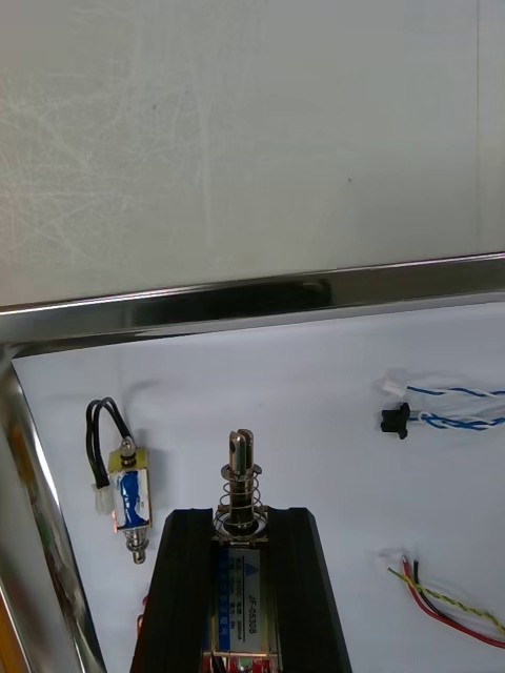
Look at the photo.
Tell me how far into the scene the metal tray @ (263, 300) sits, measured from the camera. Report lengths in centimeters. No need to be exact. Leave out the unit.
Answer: 13
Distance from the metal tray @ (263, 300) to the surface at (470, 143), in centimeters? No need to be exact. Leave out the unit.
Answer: 10
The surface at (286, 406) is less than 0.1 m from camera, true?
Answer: no
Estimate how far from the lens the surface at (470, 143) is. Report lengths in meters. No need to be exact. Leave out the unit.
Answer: 0.14
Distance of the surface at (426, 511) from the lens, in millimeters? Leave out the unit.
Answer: 184
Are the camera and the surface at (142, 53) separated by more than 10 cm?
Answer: yes
